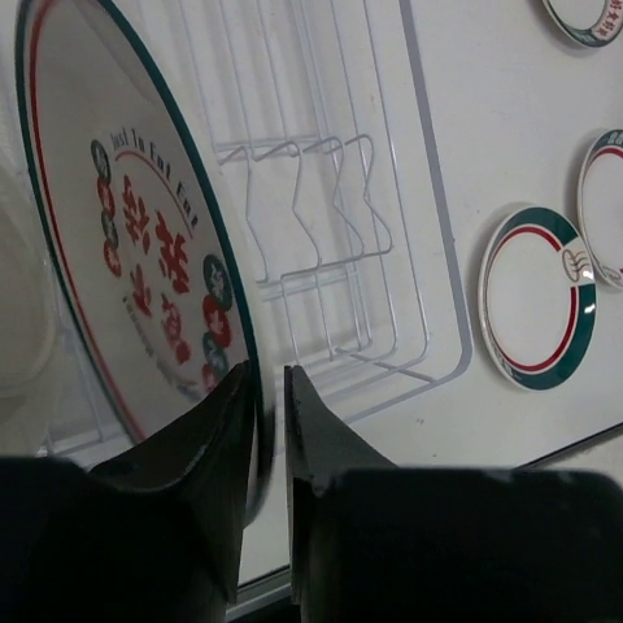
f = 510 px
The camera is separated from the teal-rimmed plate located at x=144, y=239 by 18.2 centimeters.
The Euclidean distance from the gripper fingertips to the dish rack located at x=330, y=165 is 32.0 centimeters.
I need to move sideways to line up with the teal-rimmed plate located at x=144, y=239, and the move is 4.6 centimeters left.
